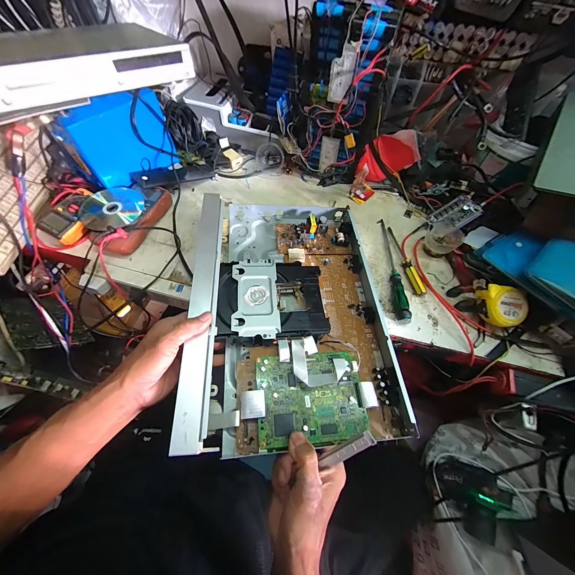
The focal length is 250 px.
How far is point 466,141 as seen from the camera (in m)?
0.60

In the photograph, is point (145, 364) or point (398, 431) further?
point (398, 431)

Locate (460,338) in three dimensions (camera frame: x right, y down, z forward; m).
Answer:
(0.290, 0.085, 0.427)

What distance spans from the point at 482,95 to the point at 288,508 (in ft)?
2.59

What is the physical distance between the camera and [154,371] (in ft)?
1.00

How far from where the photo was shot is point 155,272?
477mm

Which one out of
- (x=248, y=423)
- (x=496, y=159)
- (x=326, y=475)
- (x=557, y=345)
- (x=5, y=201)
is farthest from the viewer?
(x=496, y=159)

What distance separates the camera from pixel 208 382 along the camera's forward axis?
322 millimetres

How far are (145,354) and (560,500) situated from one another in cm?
66.0

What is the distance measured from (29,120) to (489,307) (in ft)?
2.62

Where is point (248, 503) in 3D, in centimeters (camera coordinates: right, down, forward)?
(-6.2, 34.5, 40.8)

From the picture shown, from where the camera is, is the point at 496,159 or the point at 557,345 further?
the point at 496,159

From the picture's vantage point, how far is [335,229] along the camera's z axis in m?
0.52

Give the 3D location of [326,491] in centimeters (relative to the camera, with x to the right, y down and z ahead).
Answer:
(4.4, 23.0, 28.7)

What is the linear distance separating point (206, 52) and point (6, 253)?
63.8cm

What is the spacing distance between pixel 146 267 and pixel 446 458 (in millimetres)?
673

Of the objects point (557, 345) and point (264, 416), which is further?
point (557, 345)

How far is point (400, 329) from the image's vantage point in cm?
43.6

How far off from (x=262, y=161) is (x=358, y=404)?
0.59 metres

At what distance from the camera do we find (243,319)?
369 millimetres

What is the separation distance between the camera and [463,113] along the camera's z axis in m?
0.56

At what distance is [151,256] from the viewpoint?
0.50m

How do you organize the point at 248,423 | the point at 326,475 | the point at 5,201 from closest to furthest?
the point at 326,475 → the point at 248,423 → the point at 5,201
